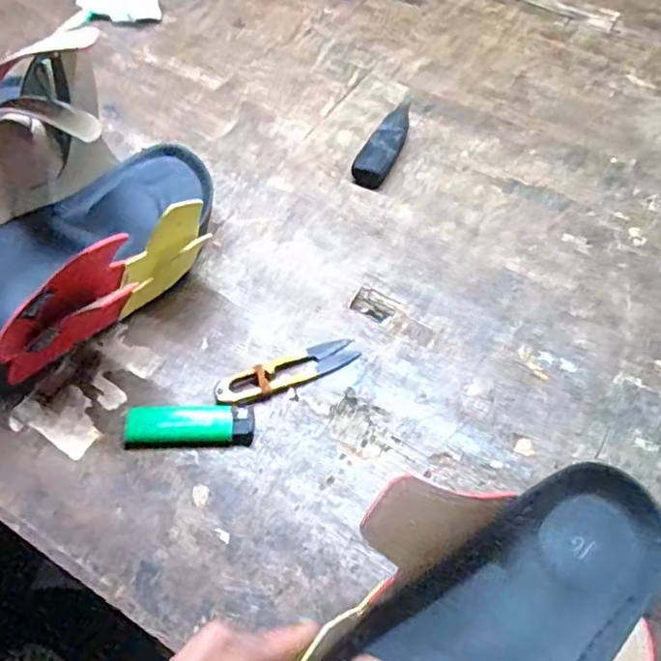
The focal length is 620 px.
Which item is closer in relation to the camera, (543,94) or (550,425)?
(550,425)

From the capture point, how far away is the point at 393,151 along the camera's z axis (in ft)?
1.729

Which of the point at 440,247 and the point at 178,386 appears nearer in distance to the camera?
the point at 178,386

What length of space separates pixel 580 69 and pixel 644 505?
458 mm

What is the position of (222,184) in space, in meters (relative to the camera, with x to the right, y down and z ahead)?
(-0.092, -0.125, 0.525)

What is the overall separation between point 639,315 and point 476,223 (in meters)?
0.142

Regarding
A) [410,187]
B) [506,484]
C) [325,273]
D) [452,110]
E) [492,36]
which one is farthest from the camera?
[492,36]

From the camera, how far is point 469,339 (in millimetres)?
444

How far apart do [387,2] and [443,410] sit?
490 millimetres

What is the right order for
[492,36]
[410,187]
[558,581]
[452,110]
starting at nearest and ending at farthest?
[558,581] < [410,187] < [452,110] < [492,36]

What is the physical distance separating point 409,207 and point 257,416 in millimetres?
225

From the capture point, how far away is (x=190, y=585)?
0.346 m

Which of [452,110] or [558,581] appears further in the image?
[452,110]

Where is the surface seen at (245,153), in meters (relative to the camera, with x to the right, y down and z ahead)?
(-0.075, -0.158, 0.548)

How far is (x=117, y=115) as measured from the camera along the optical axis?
564 millimetres

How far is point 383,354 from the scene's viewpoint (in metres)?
0.435

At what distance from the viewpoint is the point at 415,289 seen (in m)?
0.467

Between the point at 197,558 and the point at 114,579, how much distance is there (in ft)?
0.154

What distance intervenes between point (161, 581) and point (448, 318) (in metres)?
0.259

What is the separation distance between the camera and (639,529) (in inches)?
13.66

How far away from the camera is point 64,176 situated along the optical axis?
440mm

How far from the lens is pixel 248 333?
44.2 cm

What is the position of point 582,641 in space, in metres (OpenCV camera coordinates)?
(0.129, 0.159, 0.314)
